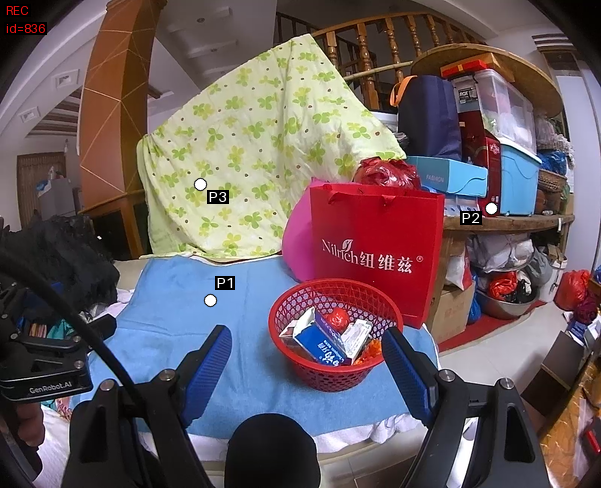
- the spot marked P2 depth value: 664 millimeters.
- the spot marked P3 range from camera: 1183 millimeters.
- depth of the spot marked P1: 746 millimeters.
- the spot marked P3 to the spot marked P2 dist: 1450 millimeters.
